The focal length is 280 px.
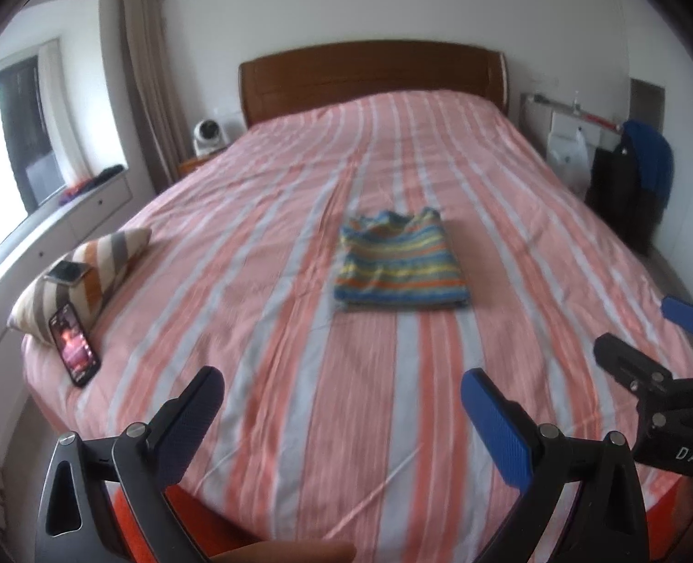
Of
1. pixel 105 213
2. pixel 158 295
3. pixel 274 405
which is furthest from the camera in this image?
pixel 105 213

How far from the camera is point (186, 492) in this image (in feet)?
0.64

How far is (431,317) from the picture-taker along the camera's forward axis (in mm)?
347

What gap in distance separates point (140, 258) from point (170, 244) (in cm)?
8.8

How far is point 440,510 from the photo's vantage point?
184 mm

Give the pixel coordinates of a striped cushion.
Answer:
(90, 278)

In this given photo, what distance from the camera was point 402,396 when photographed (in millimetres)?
272

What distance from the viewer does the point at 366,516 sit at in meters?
0.19

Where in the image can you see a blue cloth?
(643, 168)

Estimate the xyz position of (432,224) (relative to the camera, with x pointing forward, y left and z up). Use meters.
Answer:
(0.473, -0.149, 0.099)

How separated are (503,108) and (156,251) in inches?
81.57

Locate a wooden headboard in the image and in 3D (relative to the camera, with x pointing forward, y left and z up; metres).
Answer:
[371,76], at (1.490, -0.173, 1.331)

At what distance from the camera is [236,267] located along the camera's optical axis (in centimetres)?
46.9

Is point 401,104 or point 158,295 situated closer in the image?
point 158,295

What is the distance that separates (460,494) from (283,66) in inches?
85.12

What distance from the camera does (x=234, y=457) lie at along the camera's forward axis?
0.23 m

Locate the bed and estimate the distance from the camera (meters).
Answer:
(298, 352), 0.325 meters

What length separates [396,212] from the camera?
576 mm

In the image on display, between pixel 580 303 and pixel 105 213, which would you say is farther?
pixel 105 213

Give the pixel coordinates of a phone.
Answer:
(75,345)

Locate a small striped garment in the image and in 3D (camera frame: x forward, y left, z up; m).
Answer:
(399,265), at (0.422, -0.080, 0.025)

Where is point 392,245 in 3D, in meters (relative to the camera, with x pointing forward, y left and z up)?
(0.470, -0.076, 0.061)

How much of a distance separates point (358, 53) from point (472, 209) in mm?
1567
